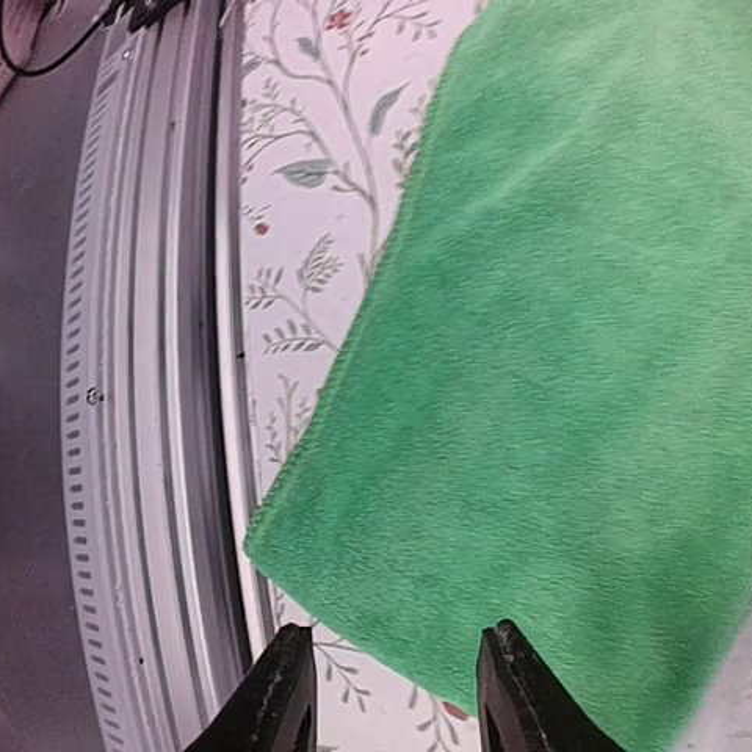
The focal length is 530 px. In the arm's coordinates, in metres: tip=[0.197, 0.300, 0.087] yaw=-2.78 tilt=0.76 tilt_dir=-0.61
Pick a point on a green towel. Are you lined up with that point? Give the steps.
Green towel: at (563, 439)
Going straight down, the gripper lands at: (499, 575)
Offset right in the image ≈ 0.021 m
Offset up in the image ≈ 0.040 m
Image right, in the arm's axes = (cos(yaw), sin(yaw)) = (cos(-2.78), sin(-2.78)) = (-0.935, -0.354)
Image up, in the arm's axes = (-sin(yaw), cos(yaw)) = (0.354, -0.935)
Move = offset right × image right + offset up × image up = 0.021 × (-0.935, -0.354) + 0.040 × (0.354, -0.935) = (-0.005, -0.045) m
New position = tip + move = (0.197, 0.300) + (-0.005, -0.045) = (0.192, 0.255) m
Distance to move = √((-0.005)² + (-0.045)²) = 0.045 m
Lined up (within 0.02 m)? 0.045 ≥ 0.02, so no
